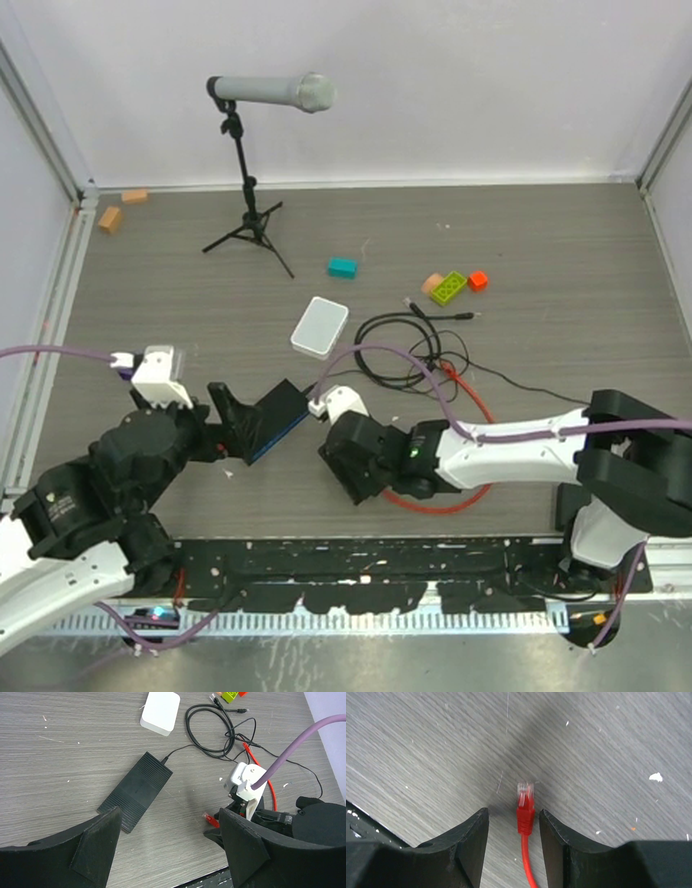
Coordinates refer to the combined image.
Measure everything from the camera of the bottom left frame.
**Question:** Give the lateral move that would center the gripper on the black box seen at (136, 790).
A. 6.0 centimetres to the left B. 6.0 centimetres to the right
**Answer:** A. 6.0 centimetres to the left

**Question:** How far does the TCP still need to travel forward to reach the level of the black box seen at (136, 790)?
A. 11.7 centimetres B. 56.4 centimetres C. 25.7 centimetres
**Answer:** A. 11.7 centimetres

